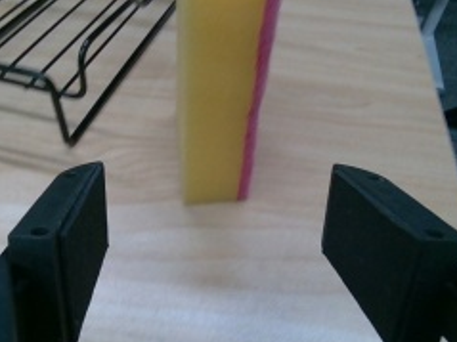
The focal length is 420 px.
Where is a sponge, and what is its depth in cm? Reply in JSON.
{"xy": [226, 75], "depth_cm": 14.3}
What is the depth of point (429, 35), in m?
1.424
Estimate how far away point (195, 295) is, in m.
0.165
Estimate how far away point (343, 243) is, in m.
0.090
